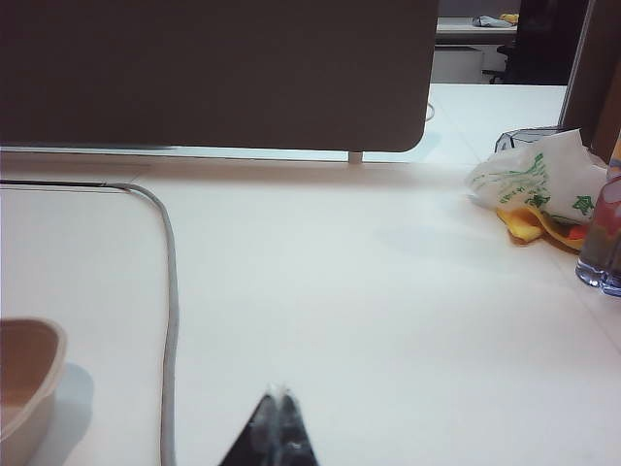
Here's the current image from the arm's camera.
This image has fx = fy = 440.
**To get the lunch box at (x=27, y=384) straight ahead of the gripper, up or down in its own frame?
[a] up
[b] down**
b

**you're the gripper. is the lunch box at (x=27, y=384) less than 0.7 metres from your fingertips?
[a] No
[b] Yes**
b

